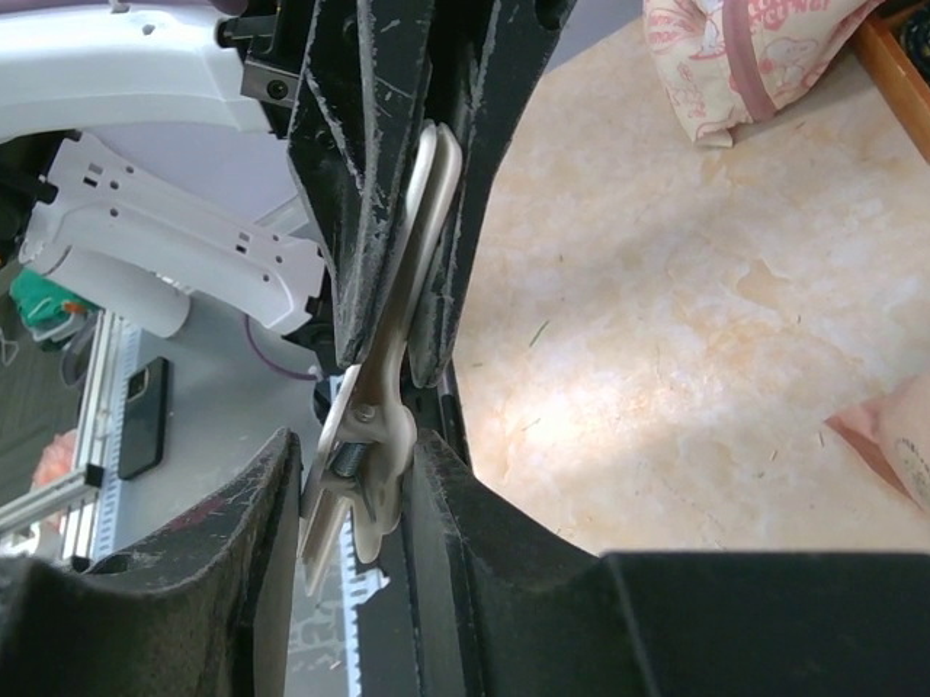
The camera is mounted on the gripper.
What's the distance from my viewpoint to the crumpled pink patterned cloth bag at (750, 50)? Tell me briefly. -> Estimated at 420 millimetres.
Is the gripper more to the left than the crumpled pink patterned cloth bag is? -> Yes.
